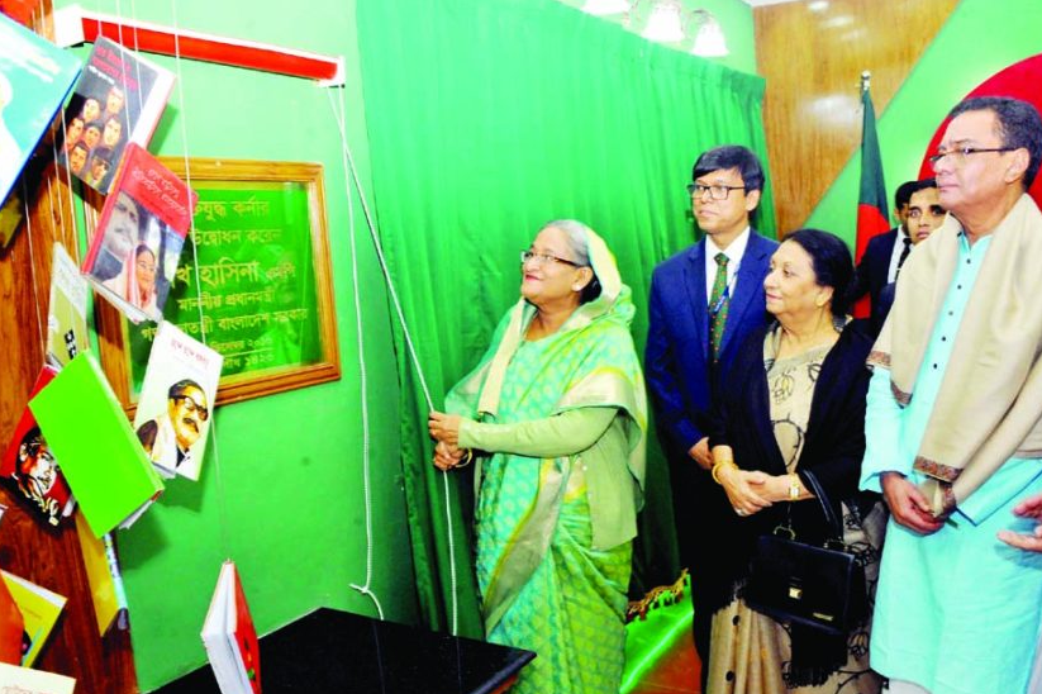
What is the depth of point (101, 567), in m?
1.47
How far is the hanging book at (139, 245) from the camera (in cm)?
133.6
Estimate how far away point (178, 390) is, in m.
1.40
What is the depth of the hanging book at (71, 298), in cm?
144.4
